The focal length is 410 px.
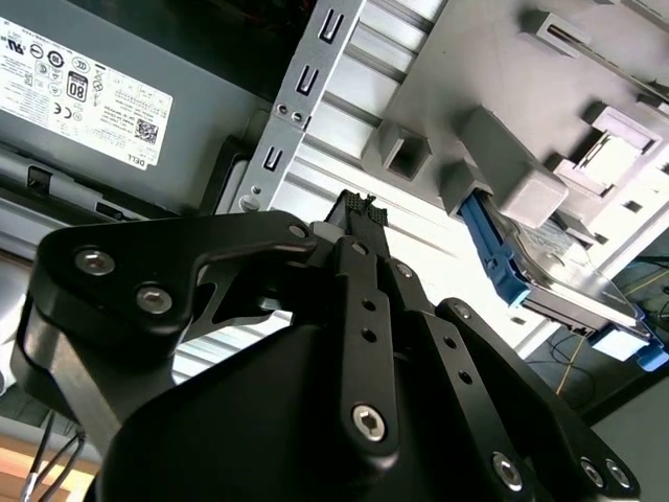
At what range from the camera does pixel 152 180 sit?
211mm

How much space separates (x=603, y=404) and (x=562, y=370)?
0.304 m

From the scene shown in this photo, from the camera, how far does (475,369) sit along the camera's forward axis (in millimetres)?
89

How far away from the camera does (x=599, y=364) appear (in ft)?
5.272

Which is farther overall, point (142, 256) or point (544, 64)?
point (544, 64)

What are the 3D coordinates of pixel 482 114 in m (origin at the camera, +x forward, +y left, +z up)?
(0.318, -0.116, 0.104)

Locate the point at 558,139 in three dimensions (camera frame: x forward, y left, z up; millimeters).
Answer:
(338, -186, 90)

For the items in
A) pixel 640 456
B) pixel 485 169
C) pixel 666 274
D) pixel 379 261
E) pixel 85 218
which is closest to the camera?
pixel 379 261

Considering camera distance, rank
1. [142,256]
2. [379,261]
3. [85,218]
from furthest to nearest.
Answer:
[85,218], [379,261], [142,256]

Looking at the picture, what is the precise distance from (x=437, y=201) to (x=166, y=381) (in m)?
0.338

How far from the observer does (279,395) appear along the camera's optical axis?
2.77 inches

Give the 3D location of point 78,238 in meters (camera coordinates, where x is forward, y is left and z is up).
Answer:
(0.075, 0.047, 0.002)

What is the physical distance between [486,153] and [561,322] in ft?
0.393

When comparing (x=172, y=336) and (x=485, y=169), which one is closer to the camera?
(x=172, y=336)

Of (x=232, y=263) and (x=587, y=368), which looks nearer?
(x=232, y=263)

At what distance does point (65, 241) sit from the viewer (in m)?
0.073

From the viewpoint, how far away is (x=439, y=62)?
12.36 inches

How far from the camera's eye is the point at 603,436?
174.0 centimetres

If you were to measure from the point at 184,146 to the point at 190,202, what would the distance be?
1.18 inches

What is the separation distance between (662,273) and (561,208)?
1.328m

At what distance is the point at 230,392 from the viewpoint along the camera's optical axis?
0.218ft

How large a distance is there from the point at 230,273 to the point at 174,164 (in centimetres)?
13.1

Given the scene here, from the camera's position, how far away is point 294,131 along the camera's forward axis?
17.9 centimetres
